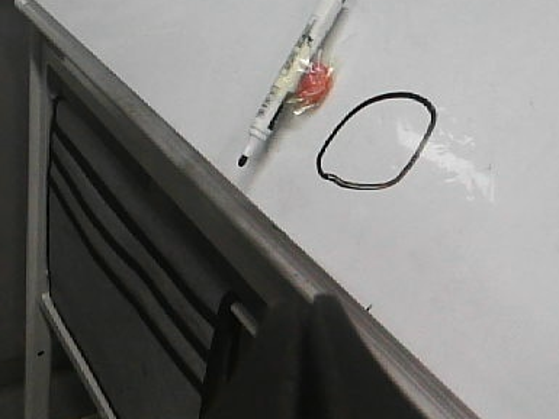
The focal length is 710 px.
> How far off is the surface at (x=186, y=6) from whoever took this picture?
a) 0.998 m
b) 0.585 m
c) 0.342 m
b
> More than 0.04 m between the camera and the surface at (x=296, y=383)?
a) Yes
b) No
a
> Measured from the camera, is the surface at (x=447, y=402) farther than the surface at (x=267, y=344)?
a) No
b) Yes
b
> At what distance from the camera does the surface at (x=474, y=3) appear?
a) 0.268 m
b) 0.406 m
b
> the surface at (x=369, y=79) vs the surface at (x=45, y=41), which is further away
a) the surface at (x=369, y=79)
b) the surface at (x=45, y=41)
b
